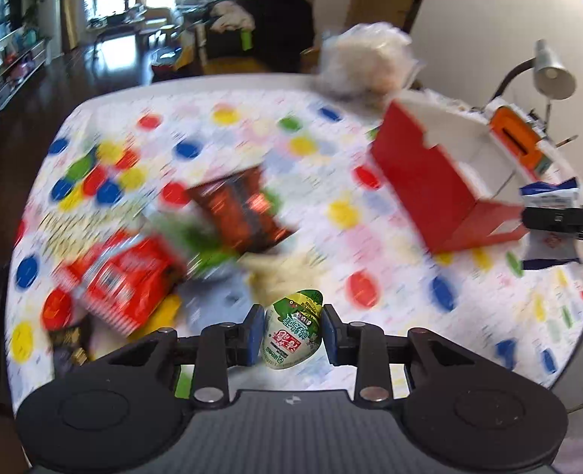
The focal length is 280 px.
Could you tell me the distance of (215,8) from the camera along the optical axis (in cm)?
142.7

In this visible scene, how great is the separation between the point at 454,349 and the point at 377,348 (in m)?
0.03

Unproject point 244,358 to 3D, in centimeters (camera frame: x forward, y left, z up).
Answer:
(9.8, 1.8, -4.5)

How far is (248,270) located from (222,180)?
9.5 cm

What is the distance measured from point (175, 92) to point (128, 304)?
451mm

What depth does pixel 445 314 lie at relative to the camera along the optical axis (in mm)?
284

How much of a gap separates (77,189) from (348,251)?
13.97 inches

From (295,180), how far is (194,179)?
0.13 metres

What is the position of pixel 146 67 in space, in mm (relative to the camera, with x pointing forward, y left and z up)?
(2198, 1452, 1715)

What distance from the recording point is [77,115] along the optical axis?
1.263 feet

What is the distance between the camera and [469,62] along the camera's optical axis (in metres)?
0.82

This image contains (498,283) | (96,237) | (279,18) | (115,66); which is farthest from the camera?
(115,66)

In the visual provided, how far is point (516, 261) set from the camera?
371 mm

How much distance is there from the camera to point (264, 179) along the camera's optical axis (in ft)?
1.17

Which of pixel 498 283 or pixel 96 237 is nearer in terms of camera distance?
pixel 96 237

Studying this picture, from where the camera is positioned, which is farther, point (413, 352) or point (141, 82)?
point (141, 82)

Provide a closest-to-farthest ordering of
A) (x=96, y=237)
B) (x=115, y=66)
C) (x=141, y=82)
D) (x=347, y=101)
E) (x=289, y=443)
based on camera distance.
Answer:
1. (x=289, y=443)
2. (x=96, y=237)
3. (x=347, y=101)
4. (x=141, y=82)
5. (x=115, y=66)

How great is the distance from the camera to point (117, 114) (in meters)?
0.40

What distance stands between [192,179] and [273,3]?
1882mm

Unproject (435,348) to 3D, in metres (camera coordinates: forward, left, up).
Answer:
(0.083, -0.050, -0.038)

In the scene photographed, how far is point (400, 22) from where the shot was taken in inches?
73.62

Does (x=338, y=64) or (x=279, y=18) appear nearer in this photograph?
(x=338, y=64)

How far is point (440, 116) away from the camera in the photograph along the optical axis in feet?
1.34
